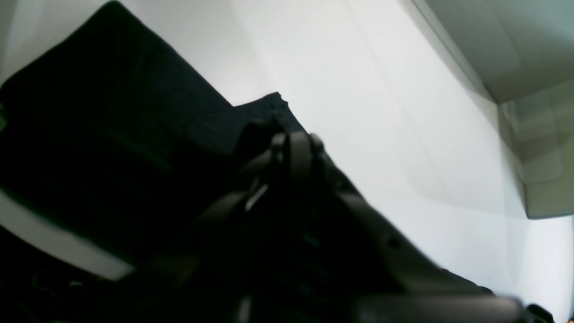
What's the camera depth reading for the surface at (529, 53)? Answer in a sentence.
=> From the lens, the surface at (529, 53) is about 61.1 centimeters away.
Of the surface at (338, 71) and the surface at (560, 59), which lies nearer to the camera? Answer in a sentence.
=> Of the surface at (338, 71) and the surface at (560, 59), nearest the camera position is the surface at (338, 71).
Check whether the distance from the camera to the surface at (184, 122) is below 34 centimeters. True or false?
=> true
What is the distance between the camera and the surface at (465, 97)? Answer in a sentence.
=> Along the camera's viewing axis, the surface at (465, 97) is 58.6 centimeters out.
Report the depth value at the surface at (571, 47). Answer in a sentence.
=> Along the camera's viewing axis, the surface at (571, 47) is 57.5 centimeters out.
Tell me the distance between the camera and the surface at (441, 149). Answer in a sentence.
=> Measured from the camera, the surface at (441, 149) is 45.6 centimeters away.
